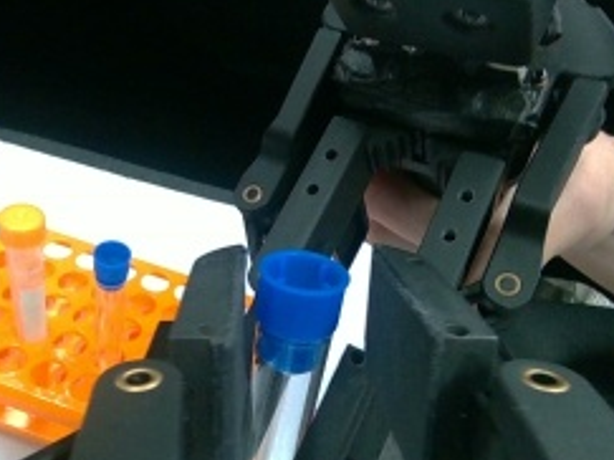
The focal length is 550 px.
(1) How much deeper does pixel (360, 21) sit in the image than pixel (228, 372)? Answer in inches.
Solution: I'd say 2.5 inches.
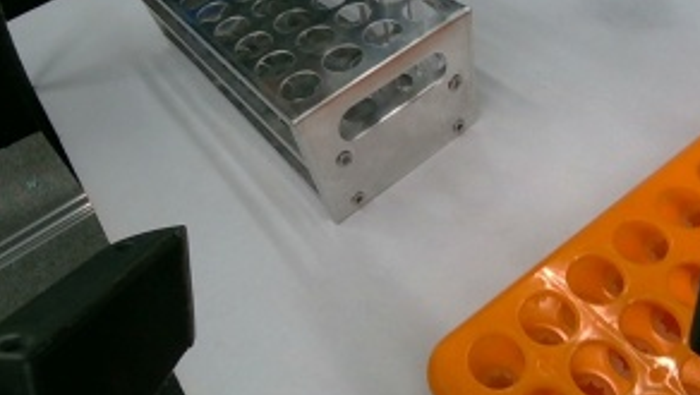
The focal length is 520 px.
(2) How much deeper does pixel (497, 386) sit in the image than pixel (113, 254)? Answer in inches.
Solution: I'd say 3.2 inches.
